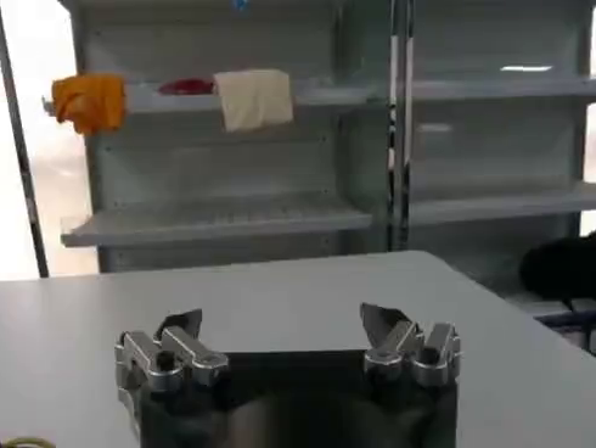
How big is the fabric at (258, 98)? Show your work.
Physical size ≈ 19.1 cm
Opposite edges: (222, 102), (291, 96)
Size in pixels = √((291 − 222)² + (102 − 96)²) = 69 px
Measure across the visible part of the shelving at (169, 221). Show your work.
Physical size ≈ 88.7 cm
Opposite edges: (66, 229), (355, 209)
Size in pixels = √((355 − 66)² + (229 − 209)²) = 290 px
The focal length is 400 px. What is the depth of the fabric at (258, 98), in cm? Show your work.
Distance from the camera = focal length × physical size / size in pixels = 400 × 19.1 / 69 = 110.7 cm
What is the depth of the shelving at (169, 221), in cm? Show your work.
Distance from the camera = focal length × physical size / size in pixels = 400 × 88.7 / 290 = 122.3 cm
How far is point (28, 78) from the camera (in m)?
1.584
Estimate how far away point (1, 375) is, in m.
0.364
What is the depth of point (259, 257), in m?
1.565
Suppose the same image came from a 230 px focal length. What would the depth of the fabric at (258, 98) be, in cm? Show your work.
Distance from the camera = focal length × physical size / size in pixels = 230 × 19.1 / 69 = 63.7 cm
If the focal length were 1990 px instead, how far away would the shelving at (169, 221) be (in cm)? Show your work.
Distance from the camera = focal length × physical size / size in pixels = 1990 × 88.7 / 290 = 608.7 cm
